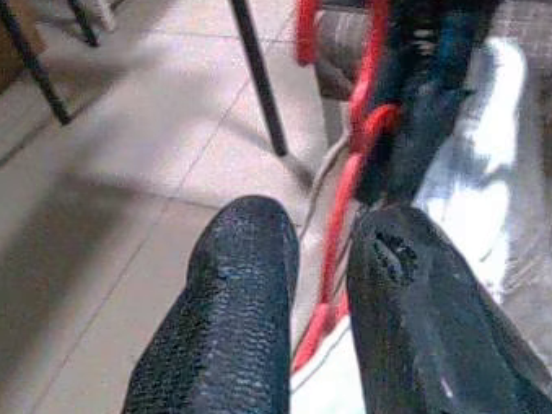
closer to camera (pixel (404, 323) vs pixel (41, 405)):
Pixel (404, 323).
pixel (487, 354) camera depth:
64 millimetres.
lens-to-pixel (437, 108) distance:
233 millimetres.
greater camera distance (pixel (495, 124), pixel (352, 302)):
Pixel (495, 124).
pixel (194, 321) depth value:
69 millimetres.
